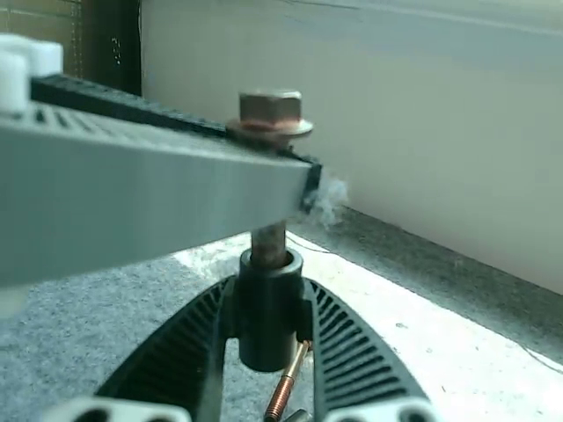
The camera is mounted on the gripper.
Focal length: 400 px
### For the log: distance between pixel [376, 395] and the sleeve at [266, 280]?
4.3 centimeters

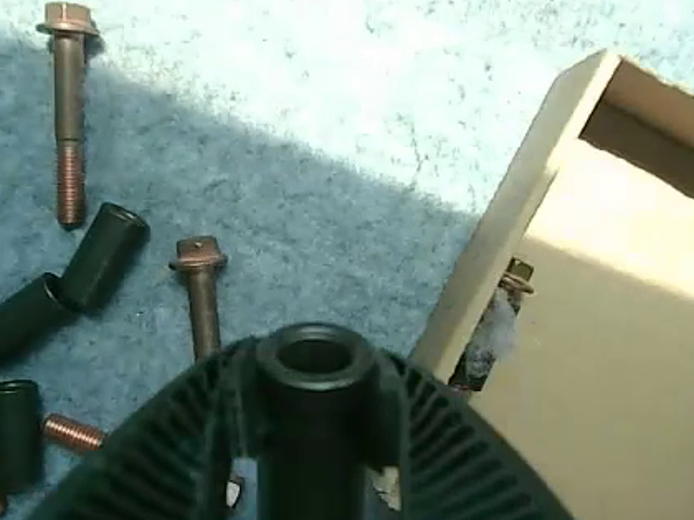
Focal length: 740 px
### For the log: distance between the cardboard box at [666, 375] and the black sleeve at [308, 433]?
21.0 centimeters

